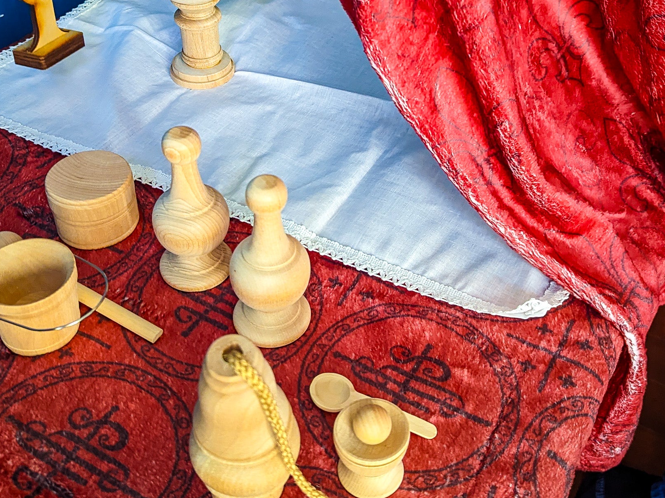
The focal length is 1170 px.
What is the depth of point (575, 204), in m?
0.712
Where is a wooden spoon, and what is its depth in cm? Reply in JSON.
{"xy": [346, 394], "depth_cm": 65.1}
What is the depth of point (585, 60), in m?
0.712
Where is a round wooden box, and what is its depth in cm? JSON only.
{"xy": [92, 198], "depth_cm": 71.2}
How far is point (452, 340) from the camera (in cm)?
69.2
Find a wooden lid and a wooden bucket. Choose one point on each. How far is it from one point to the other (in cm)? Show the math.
Wooden lid: at (87, 178), depth ~ 72.6 cm
Wooden bucket: at (31, 294), depth ~ 66.3 cm
Offset in the image plane ~ 6.5 cm
Depth offset = 72.6 - 66.3 = 6.3 cm
Straight-line distance = sqrt(offset in the image plane**2 + depth offset**2) = sqrt(6.5**2 + 6.3**2) = 9.1 cm
